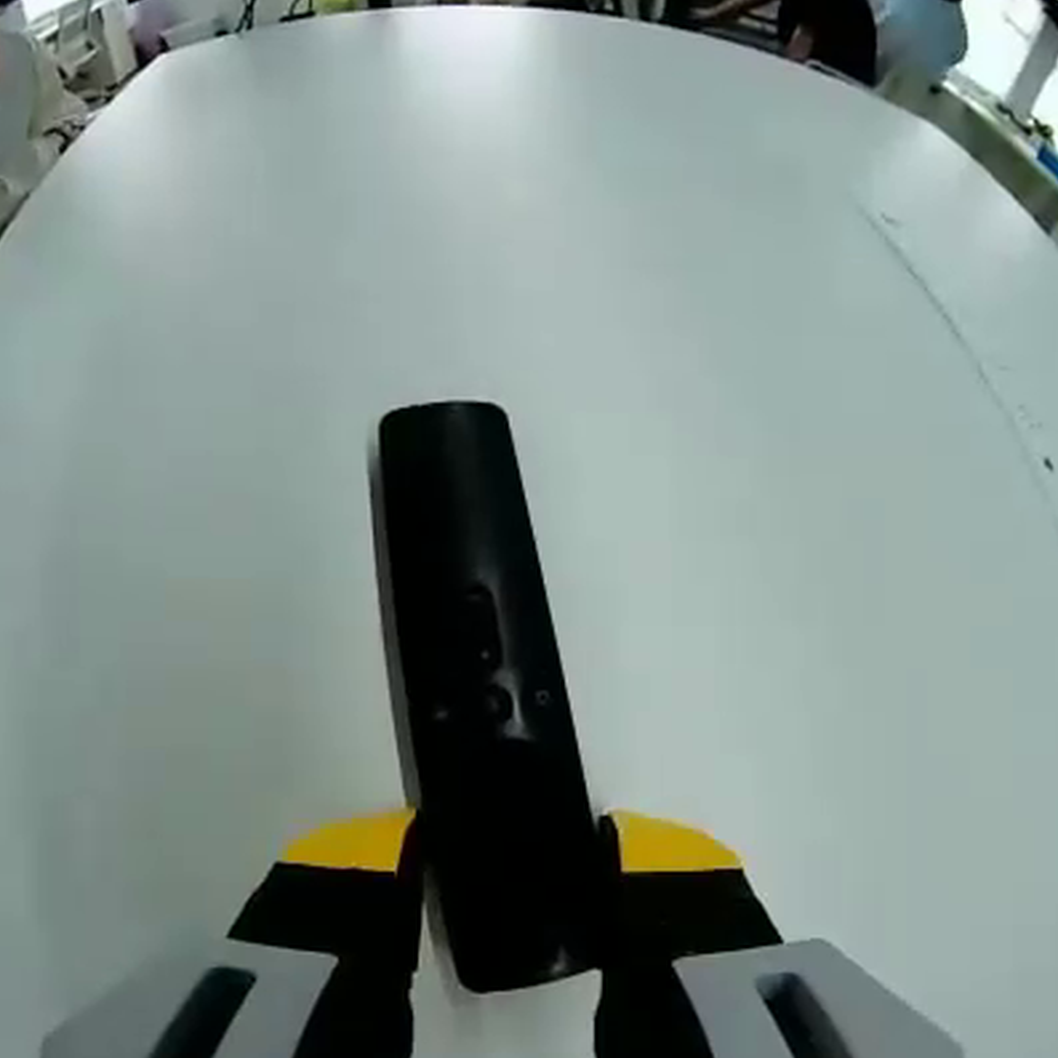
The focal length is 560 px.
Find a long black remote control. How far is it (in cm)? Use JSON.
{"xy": [505, 803], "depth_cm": 10.8}
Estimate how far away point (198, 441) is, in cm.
16.1
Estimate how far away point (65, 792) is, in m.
0.11
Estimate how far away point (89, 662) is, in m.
0.13
